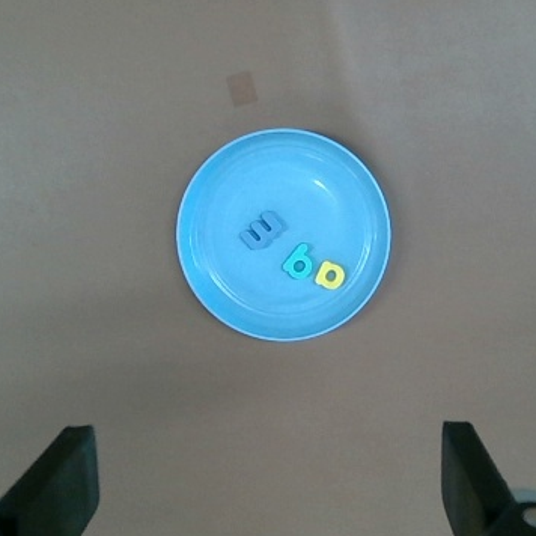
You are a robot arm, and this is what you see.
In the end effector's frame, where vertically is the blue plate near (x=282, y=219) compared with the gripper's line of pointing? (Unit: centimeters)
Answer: You need 2.3 cm up.
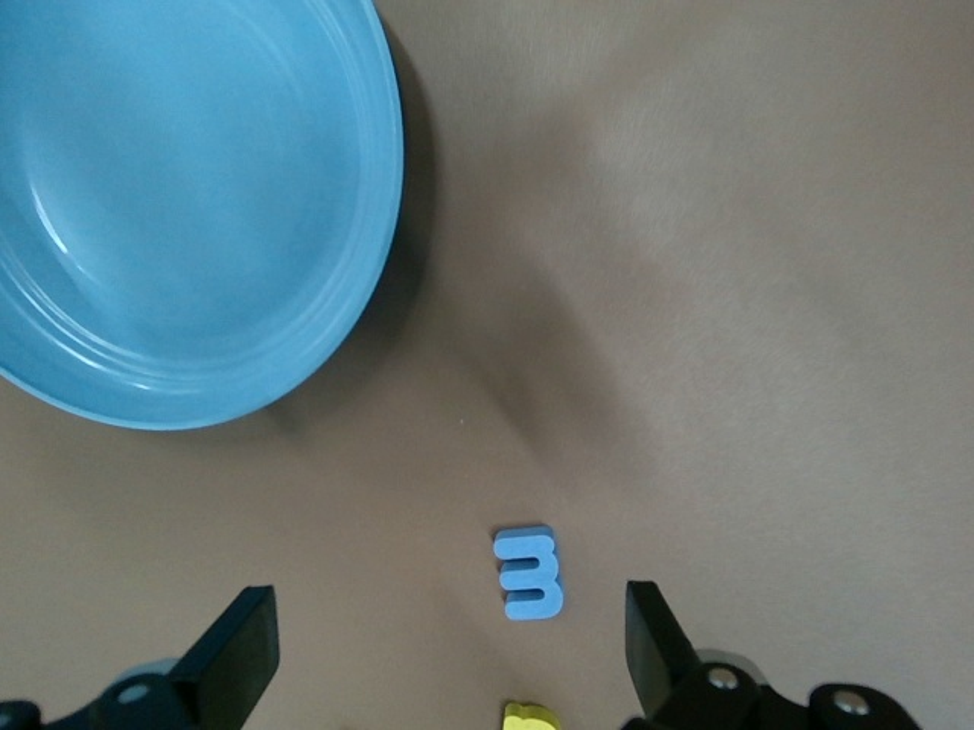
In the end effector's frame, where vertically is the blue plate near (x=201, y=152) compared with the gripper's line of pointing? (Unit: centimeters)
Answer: You need 13.8 cm up.
